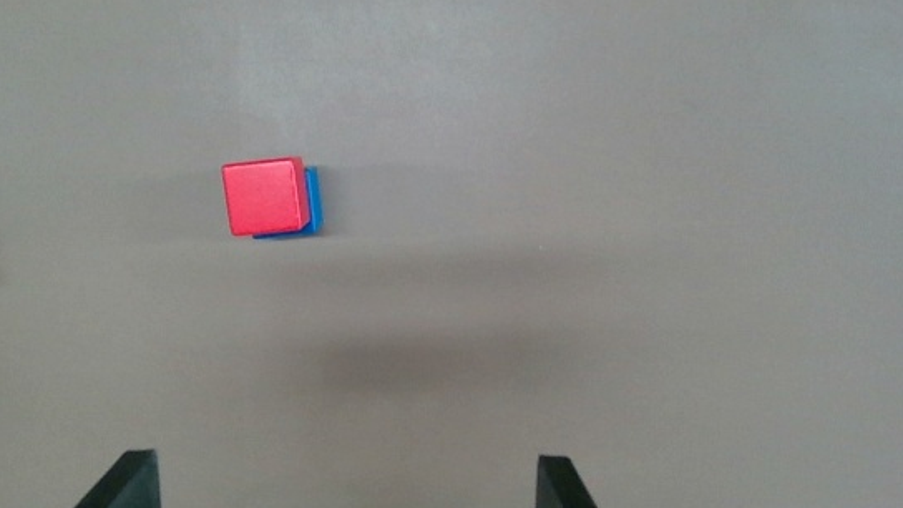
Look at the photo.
Forward gap along the approach axis between gripper tips and the red block at (268, 203), in centimetres? Return JSON.
Answer: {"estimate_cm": 28.1}
How far away along the pointing direction is the blue block at (312, 198) from the gripper fingertips, in centimetres? Return JSON.
Answer: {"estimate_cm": 34.0}
Can you confirm the red block at (268, 203) lies to the right of the end effector? Return JSON.
Answer: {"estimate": false}
